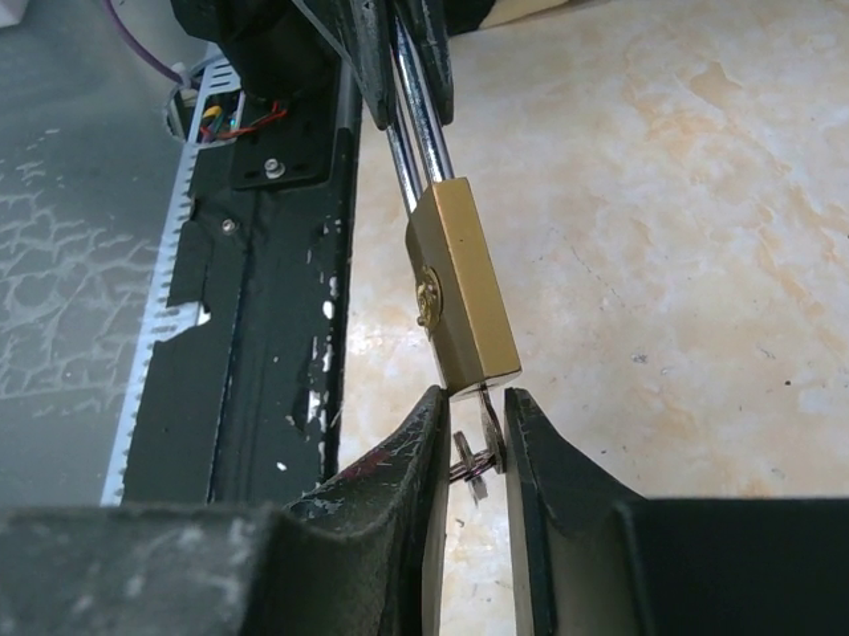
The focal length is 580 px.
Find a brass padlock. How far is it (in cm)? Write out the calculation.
Pixel: (463, 318)
Edge pixels: (426, 190), (482, 386)
Size in pixels = √((482 − 426)² + (386 − 190)²) = 204 px
Physical size ≈ 4.5 cm
Distance = focal length × physical size / size in pixels = 580 × 4.5 / 204 = 12.8 cm
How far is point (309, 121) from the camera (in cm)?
40.3
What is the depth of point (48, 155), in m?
0.440
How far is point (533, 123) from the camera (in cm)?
38.4
